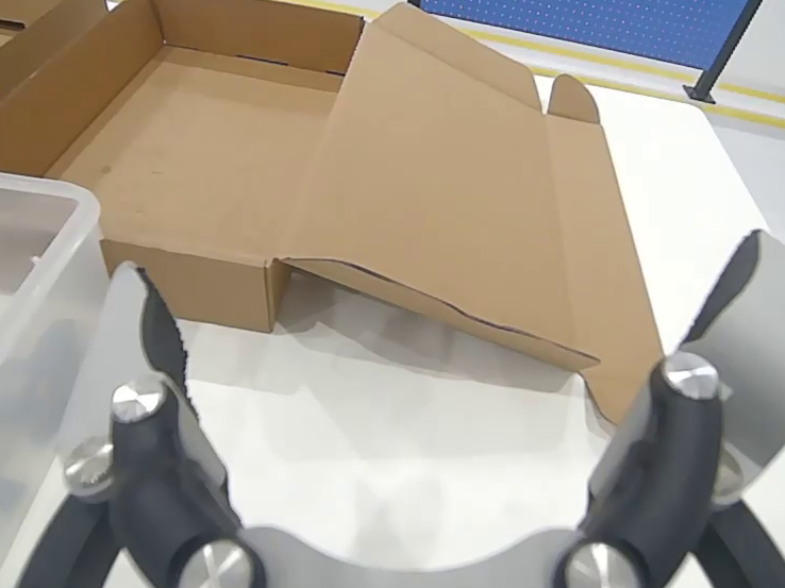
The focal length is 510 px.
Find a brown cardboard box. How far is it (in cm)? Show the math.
Position in the image: (423, 181)
Endpoints: (12, 93), (632, 242)
Size in pixels = sqrt((632 - 12)**2 + (242 - 93)**2) = 638 px
Real size ~ 48.1 cm
Distance = focal length * real size / size in pixels = 510 * 48.1 / 638 = 38.4 cm
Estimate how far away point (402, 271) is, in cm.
29.0
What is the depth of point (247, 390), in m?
0.290
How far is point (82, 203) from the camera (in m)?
0.240
